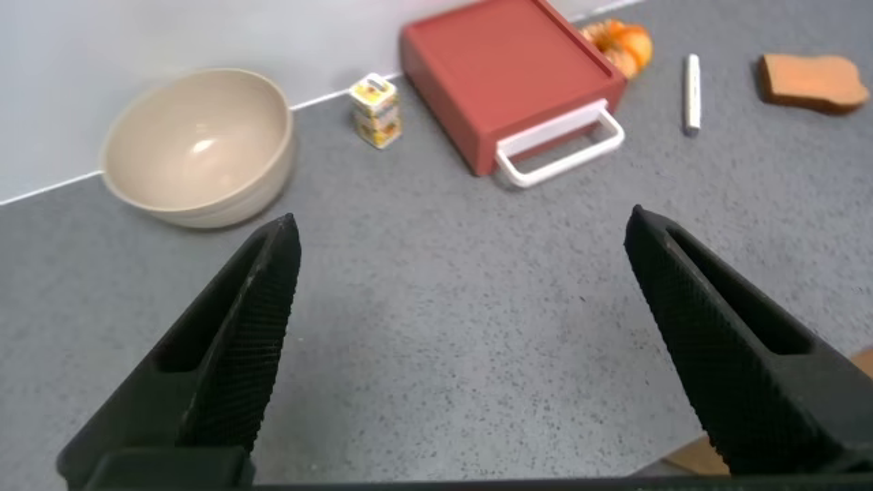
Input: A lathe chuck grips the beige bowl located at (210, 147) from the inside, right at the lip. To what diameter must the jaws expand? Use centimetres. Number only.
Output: 18.8
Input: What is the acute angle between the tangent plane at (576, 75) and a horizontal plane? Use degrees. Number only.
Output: 2
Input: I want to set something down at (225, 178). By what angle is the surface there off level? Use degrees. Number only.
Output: 6
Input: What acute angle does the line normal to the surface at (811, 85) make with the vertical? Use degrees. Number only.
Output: 2
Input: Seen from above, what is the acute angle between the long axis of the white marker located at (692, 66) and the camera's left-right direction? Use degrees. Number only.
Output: 75
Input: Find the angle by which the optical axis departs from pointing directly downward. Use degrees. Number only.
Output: 29
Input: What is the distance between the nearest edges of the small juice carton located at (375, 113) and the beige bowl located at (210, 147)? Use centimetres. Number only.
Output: 7.0
